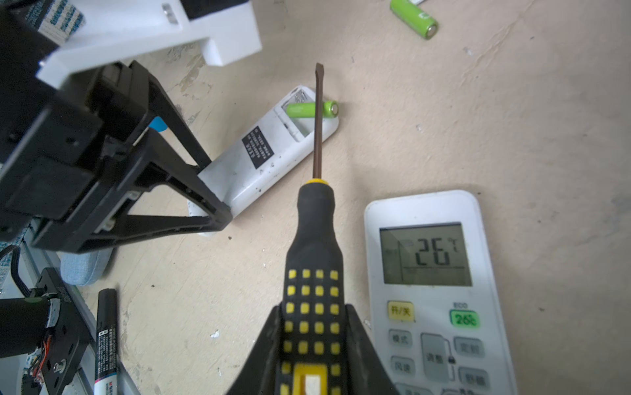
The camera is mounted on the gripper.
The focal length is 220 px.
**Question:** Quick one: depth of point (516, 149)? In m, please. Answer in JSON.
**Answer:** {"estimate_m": 0.115}

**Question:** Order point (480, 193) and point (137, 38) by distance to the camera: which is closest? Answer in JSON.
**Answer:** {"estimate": "point (137, 38)"}

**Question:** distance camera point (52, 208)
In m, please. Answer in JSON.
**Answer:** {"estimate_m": 0.089}

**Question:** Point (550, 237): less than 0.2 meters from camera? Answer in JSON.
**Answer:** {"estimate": true}

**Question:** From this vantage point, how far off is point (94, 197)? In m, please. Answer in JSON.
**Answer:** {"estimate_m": 0.094}

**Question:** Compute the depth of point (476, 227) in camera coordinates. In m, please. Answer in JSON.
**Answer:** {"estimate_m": 0.104}

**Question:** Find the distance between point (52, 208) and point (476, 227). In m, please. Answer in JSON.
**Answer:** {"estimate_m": 0.181}

